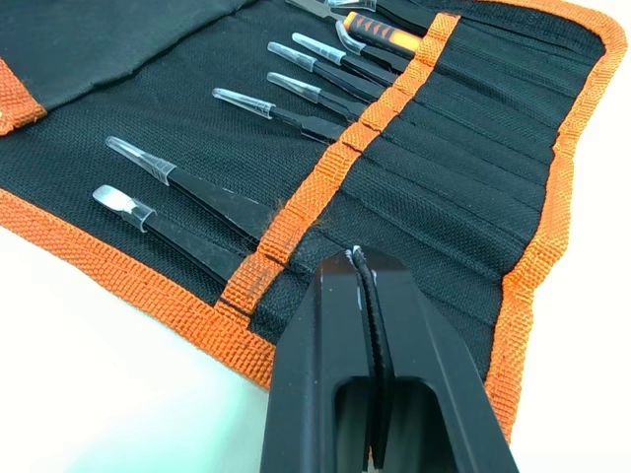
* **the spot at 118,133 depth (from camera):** 12.1 centimeters
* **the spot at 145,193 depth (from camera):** 11.4 centimeters
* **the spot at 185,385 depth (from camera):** 9.1 centimeters
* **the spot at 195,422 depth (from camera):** 8.8 centimeters
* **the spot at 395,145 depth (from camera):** 13.3 centimeters
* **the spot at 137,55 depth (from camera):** 14.3 centimeters
